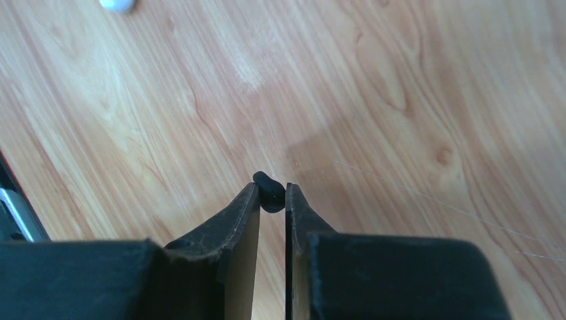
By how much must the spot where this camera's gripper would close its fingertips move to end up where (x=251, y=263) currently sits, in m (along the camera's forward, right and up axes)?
(-0.042, -0.005, -0.022)

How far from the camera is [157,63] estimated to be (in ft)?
0.65

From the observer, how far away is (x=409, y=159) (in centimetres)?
15.1

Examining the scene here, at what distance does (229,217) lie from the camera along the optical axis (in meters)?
0.10

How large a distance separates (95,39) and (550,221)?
0.999ft

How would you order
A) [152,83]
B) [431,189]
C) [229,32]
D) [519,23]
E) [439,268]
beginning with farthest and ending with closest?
[152,83], [229,32], [431,189], [519,23], [439,268]

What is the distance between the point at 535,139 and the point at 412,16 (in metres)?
0.08

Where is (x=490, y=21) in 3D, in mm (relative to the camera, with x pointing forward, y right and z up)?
(125, 93, 61)

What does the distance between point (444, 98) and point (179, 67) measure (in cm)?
16.1

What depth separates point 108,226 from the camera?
0.26 meters

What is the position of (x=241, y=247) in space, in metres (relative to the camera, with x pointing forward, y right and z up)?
(0.086, -0.012, -0.027)

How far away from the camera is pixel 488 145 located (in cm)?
13.6

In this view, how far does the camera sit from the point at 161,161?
0.22 m

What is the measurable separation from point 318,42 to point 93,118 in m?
0.20

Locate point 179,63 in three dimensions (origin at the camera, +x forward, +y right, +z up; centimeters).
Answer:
(19.2, -6.7, 6.4)

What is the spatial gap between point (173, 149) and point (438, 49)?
177mm

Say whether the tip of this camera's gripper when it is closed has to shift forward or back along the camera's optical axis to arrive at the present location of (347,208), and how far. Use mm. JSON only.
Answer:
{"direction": "forward", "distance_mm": 21}

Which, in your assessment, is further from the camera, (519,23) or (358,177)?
(358,177)

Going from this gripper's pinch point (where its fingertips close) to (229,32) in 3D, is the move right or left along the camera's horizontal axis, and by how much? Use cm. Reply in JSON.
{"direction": "left", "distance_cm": 2.5}

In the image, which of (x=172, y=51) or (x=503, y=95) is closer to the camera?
(x=503, y=95)

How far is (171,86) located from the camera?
199 millimetres

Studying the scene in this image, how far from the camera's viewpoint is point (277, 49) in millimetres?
165

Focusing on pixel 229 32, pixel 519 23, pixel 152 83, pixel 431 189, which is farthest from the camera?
pixel 152 83

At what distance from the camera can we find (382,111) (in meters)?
0.15

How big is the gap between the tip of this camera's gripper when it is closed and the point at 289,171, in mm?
34

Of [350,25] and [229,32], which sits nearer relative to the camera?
[350,25]
